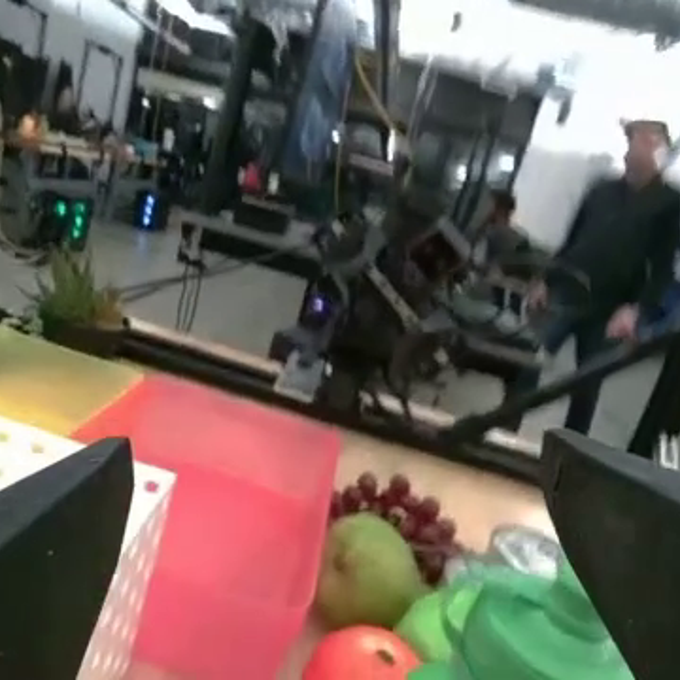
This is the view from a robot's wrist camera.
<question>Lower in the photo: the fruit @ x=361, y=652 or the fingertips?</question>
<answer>the fruit @ x=361, y=652</answer>
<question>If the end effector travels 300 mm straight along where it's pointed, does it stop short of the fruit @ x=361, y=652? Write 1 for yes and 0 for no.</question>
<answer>0</answer>
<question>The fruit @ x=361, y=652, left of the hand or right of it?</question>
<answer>right</answer>
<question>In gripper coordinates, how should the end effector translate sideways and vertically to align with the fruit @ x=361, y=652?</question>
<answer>right: 31 mm and down: 187 mm</answer>
